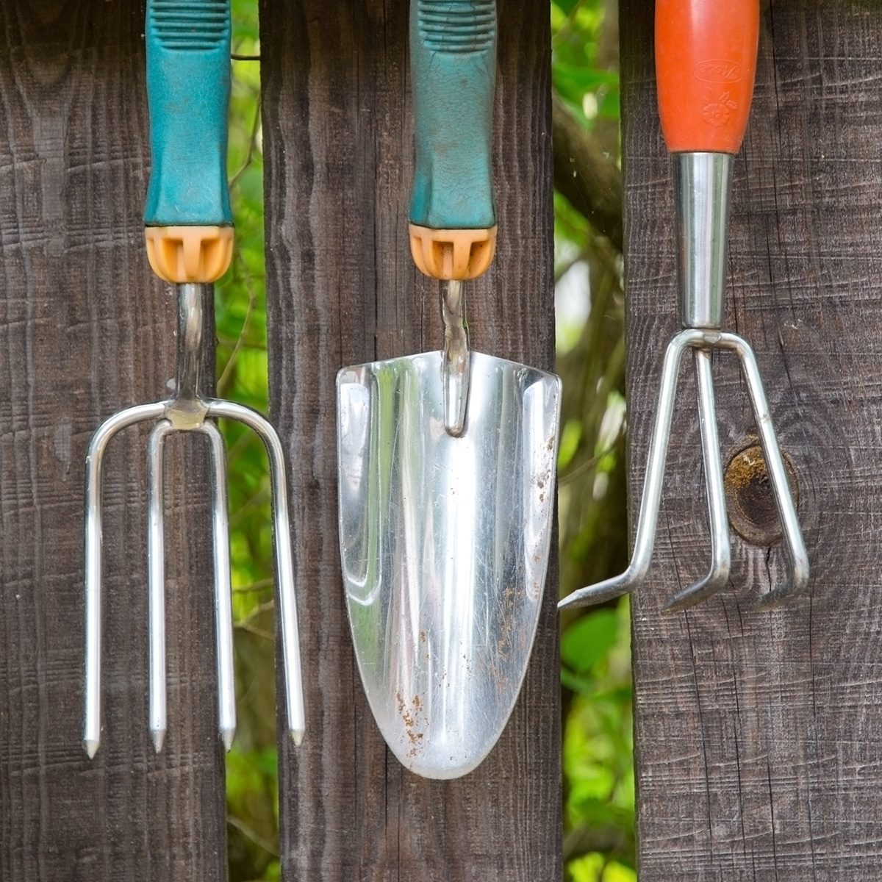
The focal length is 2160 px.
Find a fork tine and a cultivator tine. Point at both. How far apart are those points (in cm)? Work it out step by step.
Fork tine: pixel (96, 565), depth ≈ 76.4 cm
Cultivator tine: pixel (711, 481), depth ≈ 77.3 cm
Gap across the image ≈ 22.1 cm
Depth gap = 77.3 - 76.4 = 0.9 cm
Total distance = sqrt(gap across the image^2 + depth gap^2) = sqrt(22.1^2 + 0.9^2) = 22.1 cm
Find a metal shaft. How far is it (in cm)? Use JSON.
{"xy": [455, 356], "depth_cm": 82.2}
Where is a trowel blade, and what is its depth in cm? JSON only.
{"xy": [442, 546], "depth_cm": 82.1}
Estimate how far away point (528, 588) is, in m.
0.817
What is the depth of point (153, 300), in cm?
83.1
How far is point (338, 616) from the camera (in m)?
0.841
